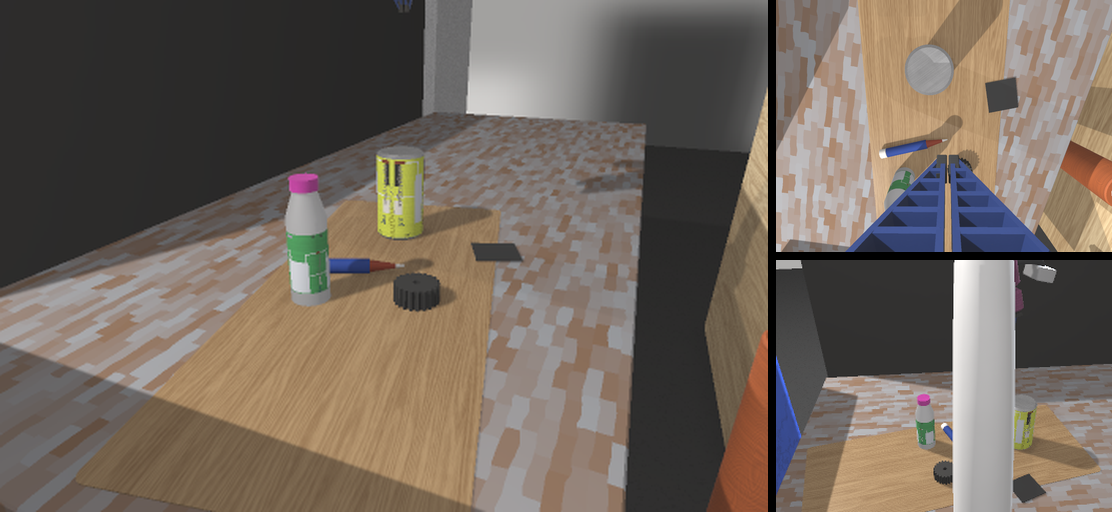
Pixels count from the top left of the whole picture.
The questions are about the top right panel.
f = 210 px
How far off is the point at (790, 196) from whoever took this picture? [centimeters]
44.3
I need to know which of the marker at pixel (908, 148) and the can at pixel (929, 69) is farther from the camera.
marker
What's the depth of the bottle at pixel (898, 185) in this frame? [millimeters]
367
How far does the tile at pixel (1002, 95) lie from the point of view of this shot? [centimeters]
40.6
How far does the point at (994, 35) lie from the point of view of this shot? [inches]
14.9
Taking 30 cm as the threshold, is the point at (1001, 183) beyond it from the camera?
Yes.
